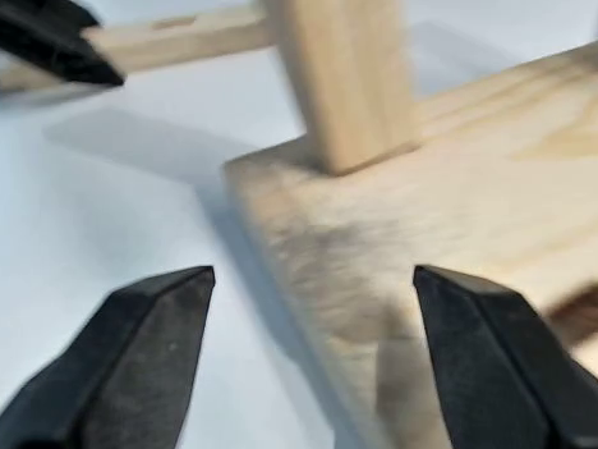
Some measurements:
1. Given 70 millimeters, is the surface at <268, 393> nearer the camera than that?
No.
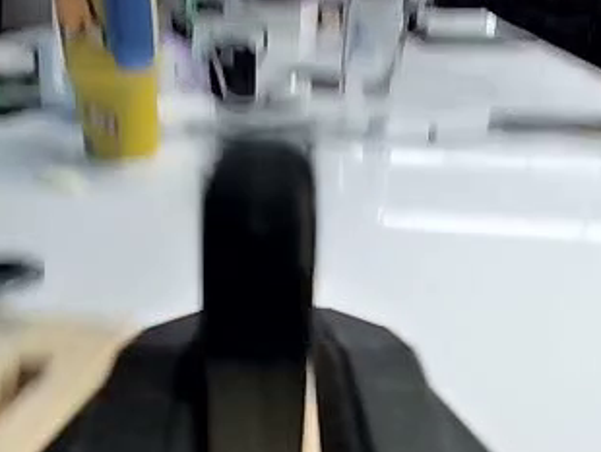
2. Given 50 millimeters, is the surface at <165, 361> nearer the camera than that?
No.
